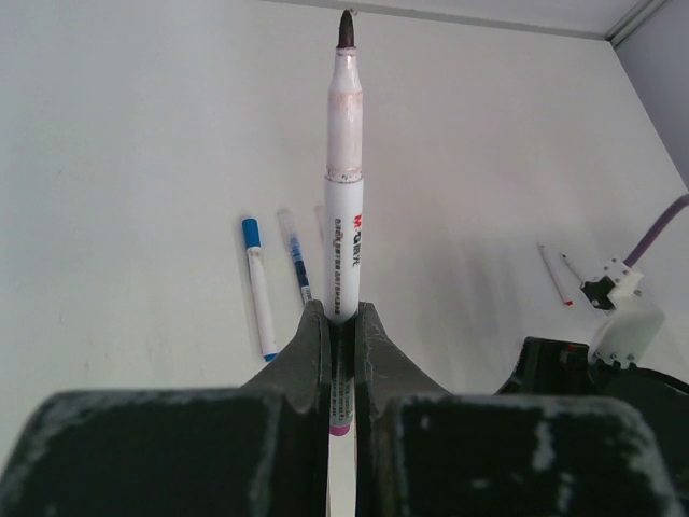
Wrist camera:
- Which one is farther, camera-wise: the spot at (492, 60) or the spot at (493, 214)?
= spot at (492, 60)
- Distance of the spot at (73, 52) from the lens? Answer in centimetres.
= 44.6
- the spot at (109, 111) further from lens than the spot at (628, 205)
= Nope
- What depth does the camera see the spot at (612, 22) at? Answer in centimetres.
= 80.7
